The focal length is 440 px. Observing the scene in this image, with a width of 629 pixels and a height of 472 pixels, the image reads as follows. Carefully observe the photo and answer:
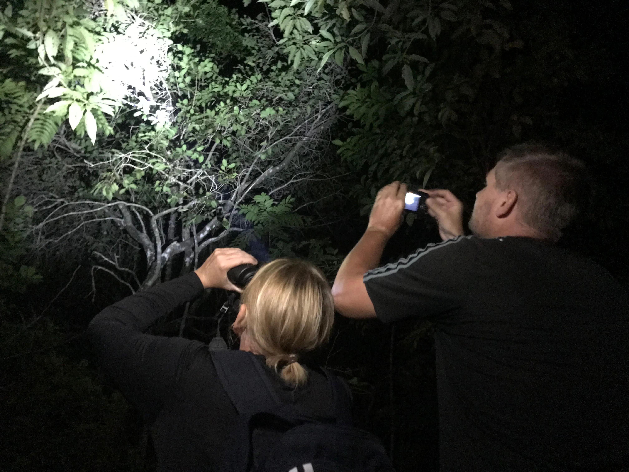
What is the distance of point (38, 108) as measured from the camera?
7.22ft

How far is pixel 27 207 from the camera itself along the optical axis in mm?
2564

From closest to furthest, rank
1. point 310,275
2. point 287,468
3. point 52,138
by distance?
point 287,468, point 310,275, point 52,138

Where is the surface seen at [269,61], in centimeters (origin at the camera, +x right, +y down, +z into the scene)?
(-38, -148, 376)

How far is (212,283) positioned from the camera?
1.43 m

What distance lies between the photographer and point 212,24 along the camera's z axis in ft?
12.1

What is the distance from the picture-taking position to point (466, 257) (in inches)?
46.6

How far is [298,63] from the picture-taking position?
8.16 ft

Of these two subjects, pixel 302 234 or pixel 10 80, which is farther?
pixel 302 234

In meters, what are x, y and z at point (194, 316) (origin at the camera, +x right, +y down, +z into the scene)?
(-1.03, 0.69, 3.81)

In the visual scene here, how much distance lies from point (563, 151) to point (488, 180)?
0.72ft

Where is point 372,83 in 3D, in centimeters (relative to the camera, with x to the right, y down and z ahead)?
(39, -103, 299)

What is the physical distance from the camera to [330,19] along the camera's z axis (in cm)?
268

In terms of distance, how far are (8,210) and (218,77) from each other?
179cm

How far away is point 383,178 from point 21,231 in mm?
2495

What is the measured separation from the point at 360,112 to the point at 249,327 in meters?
2.12

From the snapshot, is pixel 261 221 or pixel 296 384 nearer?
pixel 296 384

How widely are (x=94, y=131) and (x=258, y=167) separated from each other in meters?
1.96

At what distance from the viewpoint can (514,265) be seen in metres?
1.17

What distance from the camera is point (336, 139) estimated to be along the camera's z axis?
3.79m

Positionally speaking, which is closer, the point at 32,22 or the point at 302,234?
the point at 32,22

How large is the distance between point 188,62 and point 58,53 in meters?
1.23

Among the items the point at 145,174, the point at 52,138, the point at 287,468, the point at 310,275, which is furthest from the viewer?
the point at 145,174
